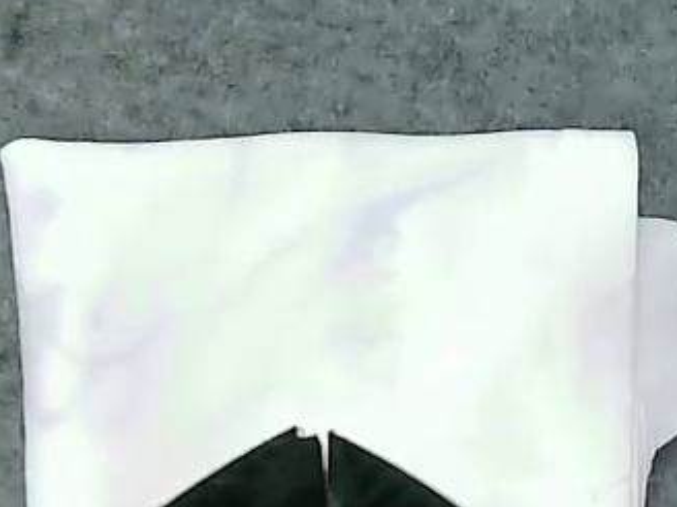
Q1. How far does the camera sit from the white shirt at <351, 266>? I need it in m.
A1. About 0.231 m.

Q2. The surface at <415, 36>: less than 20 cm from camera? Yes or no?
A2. No.

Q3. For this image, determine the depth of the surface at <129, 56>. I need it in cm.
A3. About 25.0 cm.

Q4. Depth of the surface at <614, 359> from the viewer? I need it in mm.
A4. About 235 mm.

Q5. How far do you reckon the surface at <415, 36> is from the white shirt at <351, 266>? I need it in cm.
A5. About 7.1 cm.

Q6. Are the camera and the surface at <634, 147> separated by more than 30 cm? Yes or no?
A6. No.

